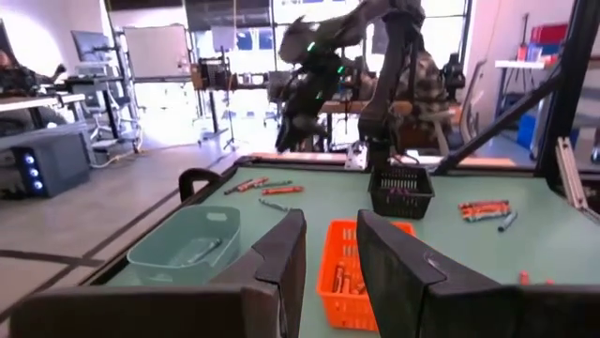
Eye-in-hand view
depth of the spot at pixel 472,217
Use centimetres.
54.7 cm, roughly.
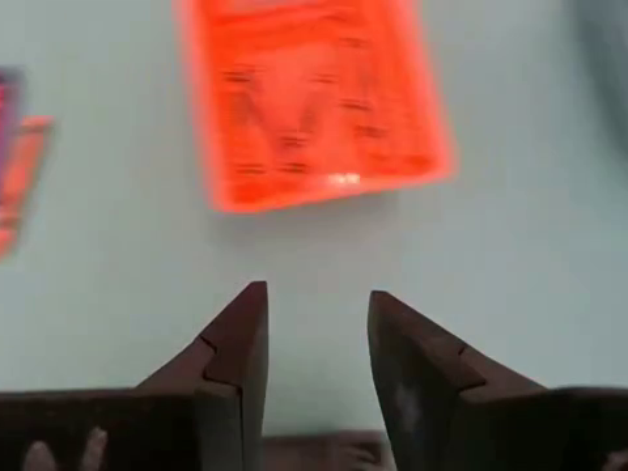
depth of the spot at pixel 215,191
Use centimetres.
24.0 cm, roughly.
